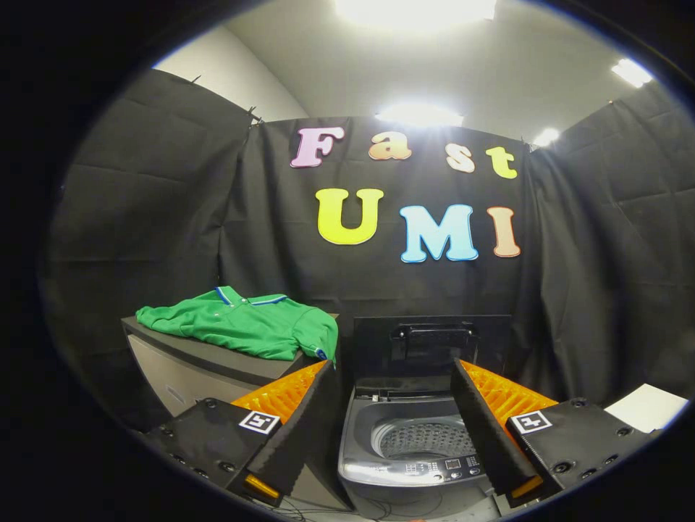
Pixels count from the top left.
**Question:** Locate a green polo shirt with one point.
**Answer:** (247,328)

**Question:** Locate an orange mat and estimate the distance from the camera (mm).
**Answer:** No orange mat in this image

